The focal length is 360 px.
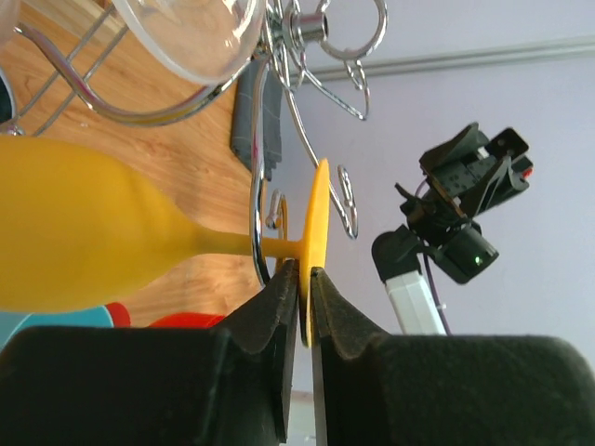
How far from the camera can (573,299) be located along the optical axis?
72.0cm

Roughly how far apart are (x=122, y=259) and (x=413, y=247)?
420 mm

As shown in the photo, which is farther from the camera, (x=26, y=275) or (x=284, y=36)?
(x=284, y=36)

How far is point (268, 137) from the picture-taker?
0.858 meters

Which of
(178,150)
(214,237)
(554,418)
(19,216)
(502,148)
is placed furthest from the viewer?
(178,150)

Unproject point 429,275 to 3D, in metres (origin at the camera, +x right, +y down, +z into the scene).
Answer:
(0.173, 0.068, 0.499)

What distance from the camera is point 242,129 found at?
757mm

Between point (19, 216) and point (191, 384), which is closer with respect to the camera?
point (191, 384)

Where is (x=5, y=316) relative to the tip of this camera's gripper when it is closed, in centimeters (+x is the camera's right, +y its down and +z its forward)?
(-17.4, 3.4, 6.1)

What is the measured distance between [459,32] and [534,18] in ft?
0.456

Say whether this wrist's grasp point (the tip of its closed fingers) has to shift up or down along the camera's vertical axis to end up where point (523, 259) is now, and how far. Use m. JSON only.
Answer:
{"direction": "down", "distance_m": 0.052}

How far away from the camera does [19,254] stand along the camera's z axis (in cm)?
11.5

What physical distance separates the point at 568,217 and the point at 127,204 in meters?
0.866

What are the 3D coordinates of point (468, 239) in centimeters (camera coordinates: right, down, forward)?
(21.7, 1.7, 47.6)

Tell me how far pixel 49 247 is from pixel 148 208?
3.4 centimetres

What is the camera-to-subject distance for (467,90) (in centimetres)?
85.2

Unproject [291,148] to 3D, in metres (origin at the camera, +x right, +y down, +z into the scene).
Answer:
(-0.031, -0.210, 0.976)

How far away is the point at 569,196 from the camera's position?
2.457 ft

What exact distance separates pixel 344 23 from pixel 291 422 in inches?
30.81

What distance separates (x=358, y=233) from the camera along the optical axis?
2.924 ft

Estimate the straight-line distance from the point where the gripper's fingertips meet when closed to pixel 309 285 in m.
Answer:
0.020

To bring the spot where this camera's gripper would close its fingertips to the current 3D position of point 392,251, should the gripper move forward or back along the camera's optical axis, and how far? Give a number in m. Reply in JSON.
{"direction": "forward", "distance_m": 0.346}

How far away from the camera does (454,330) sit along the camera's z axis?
0.787m

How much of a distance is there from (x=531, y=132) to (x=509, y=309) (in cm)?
39.1

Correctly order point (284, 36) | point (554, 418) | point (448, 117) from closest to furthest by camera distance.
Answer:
point (554, 418) < point (284, 36) < point (448, 117)

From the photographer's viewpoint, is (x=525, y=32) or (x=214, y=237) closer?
(x=214, y=237)

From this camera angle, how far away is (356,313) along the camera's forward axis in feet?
0.312
